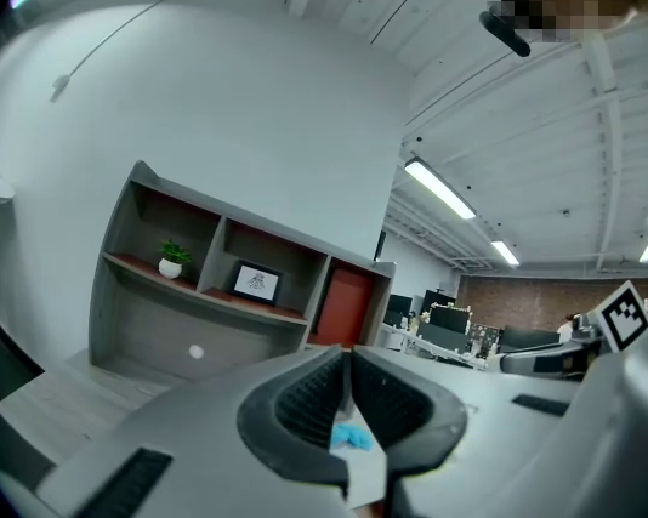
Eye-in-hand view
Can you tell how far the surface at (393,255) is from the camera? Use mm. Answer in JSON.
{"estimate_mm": 4043}

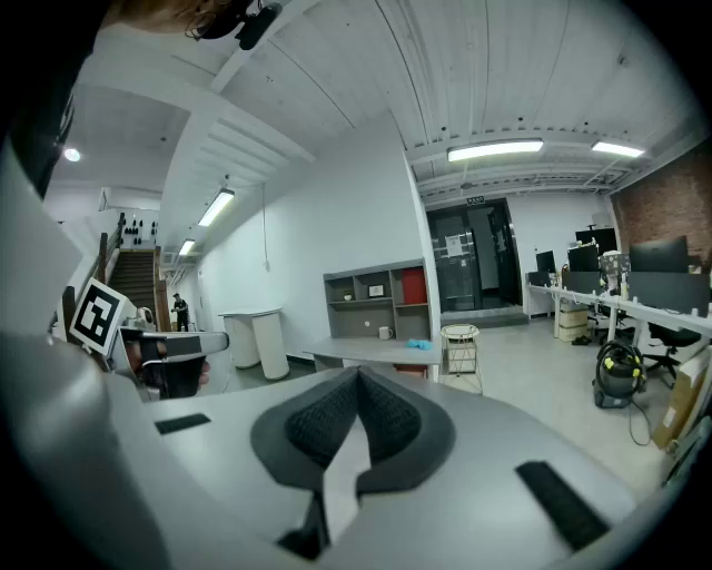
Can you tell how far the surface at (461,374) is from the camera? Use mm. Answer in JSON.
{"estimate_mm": 1664}

